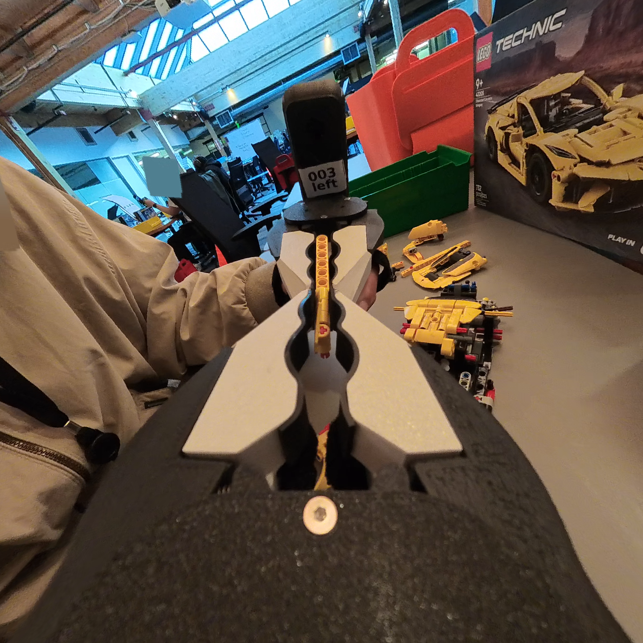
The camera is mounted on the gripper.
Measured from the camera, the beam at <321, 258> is 163 mm away.
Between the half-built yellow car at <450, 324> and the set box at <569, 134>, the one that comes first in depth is the half-built yellow car.
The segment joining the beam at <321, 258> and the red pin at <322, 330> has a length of 53 mm.
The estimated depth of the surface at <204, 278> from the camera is 410 mm.
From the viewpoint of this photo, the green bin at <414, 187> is 542 mm away.
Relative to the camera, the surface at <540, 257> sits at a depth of 375 mm.
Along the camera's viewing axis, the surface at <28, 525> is 249 mm out.
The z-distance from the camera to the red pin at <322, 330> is 130 mm.
